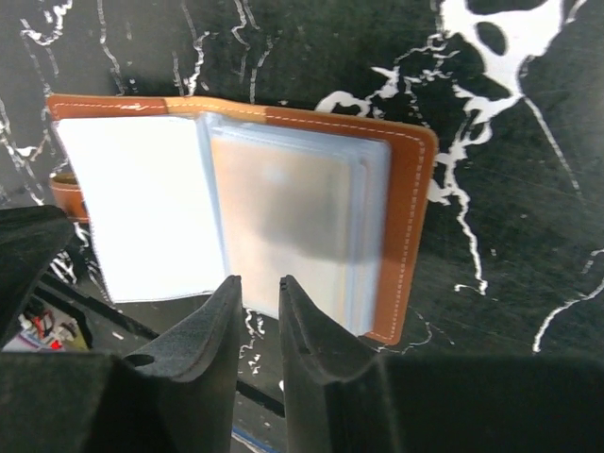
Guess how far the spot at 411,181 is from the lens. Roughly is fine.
Roughly 0.13 m.
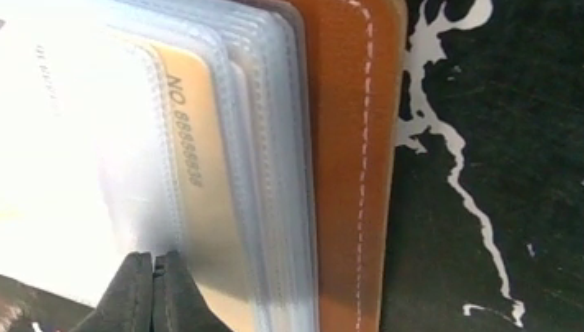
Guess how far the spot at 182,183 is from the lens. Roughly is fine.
Roughly 0.12 m.
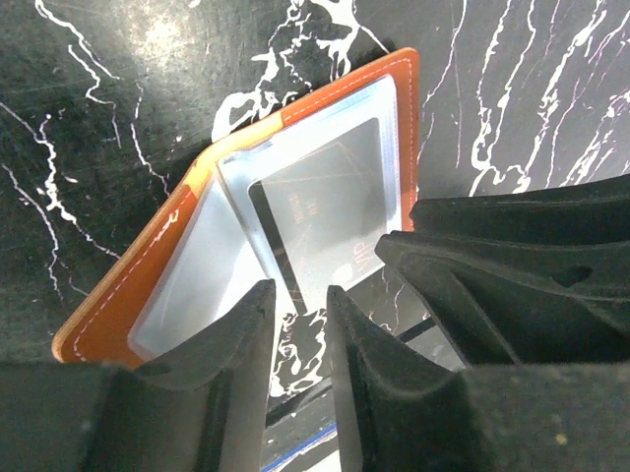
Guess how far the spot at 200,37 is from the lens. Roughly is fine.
Roughly 0.12 m.
